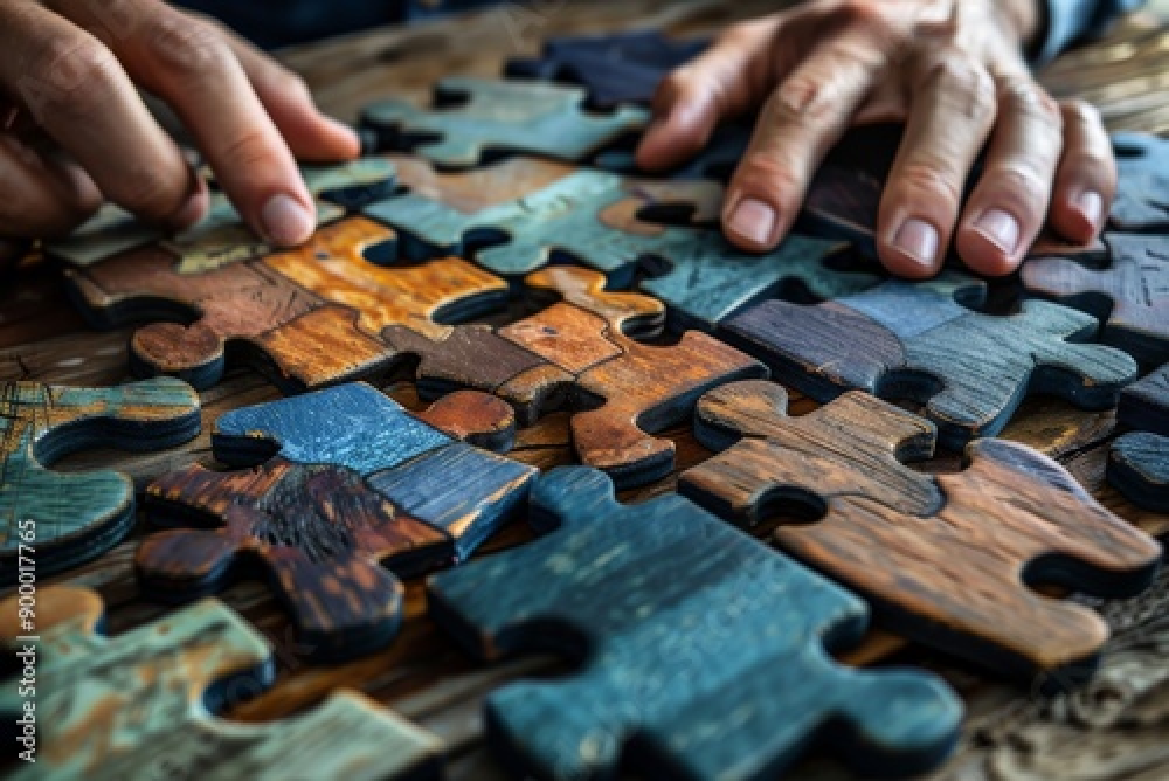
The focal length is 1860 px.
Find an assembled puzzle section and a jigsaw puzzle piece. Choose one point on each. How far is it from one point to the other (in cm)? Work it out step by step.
Assembled puzzle section: pixel (924, 524), depth: about 40.3 cm
Jigsaw puzzle piece: pixel (934, 351), depth: about 47.0 cm
Gap in the image plane: about 4.2 cm
Depth gap = 47.0 - 40.3 = 6.7 cm
Distance = sqrt(gap in the image plane^2 + depth gap^2) = sqrt(4.2^2 + 6.7^2) = 7.9 cm
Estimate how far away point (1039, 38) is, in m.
0.694
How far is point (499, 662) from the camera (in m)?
0.382
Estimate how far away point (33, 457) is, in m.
0.431
